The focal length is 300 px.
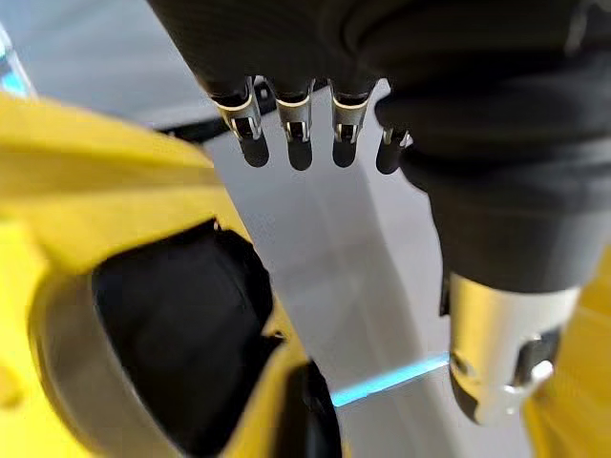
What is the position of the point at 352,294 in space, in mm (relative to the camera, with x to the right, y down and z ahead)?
(114, 135, 836)

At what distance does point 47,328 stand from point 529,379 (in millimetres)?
180

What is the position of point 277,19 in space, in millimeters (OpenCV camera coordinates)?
(-8, -50, 66)

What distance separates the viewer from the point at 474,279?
0.07m

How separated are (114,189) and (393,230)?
715 millimetres

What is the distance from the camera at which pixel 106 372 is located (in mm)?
139

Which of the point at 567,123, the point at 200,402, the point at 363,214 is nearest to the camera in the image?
the point at 567,123

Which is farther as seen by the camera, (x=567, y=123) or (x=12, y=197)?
(x=12, y=197)

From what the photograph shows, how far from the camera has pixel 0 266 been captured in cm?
13.4

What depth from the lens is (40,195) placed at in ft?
0.52

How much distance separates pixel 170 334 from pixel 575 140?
0.682 feet

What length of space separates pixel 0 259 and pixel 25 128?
0.08 metres

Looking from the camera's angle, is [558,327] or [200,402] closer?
[558,327]

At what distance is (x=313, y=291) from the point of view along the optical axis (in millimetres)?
838

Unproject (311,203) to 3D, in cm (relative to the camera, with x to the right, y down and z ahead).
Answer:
(-0.1, -11.8, 82.6)

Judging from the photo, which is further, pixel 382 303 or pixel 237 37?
pixel 382 303

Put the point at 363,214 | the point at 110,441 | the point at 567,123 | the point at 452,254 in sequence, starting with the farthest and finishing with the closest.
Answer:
the point at 363,214 > the point at 110,441 > the point at 452,254 > the point at 567,123

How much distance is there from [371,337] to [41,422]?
2.600 ft

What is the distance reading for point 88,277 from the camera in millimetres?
154

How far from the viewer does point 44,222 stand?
0.15 meters

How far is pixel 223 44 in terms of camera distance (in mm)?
77

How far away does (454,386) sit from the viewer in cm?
8.6
